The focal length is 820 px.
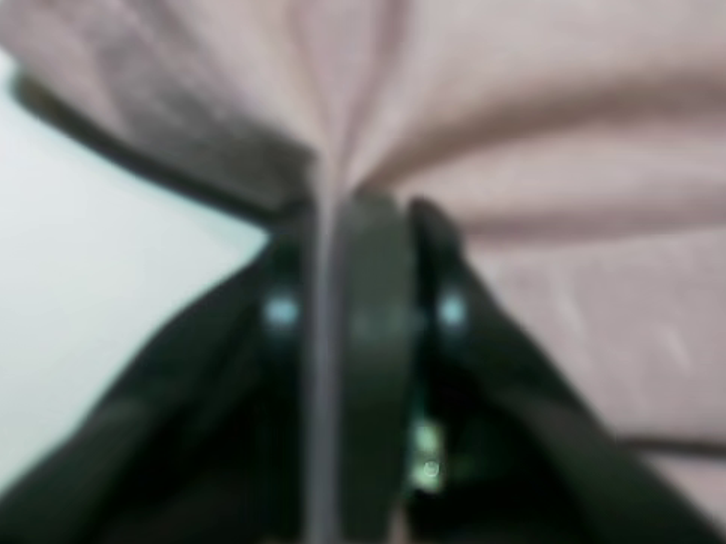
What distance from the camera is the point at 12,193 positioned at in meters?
0.12

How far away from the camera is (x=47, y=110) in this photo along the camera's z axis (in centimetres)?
12.7

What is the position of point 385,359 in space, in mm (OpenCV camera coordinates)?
(3, 10, 95)

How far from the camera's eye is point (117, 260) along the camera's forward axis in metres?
0.13

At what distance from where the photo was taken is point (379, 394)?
9.6 cm

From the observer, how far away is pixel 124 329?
0.13 meters

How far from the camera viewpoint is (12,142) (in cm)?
12.5

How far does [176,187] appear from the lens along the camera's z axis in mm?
132

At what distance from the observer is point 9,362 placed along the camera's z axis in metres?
0.12

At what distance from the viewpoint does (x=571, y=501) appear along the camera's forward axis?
0.07 meters
